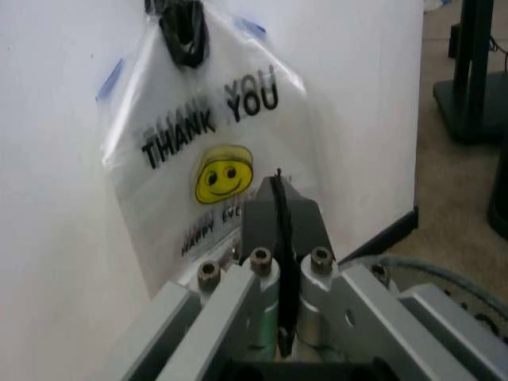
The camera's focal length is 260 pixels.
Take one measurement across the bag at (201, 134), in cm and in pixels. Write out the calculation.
Actual span ≈ 29.5 cm
Edges: (105, 169), (306, 97)
Span in the image = √((306 - 105)² + (169 - 97)²) = 214 px
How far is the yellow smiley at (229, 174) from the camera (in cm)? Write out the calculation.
Actual span ≈ 9.1 cm
Edges: (198, 174), (252, 174)
Span in the image = 252 - 198 = 54 px
Depth = focal length × actual span / span in the image = 260 × 9.1 / 54 = 43.8 cm
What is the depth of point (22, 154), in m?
0.357
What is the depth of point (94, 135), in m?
0.383
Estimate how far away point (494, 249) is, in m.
0.650
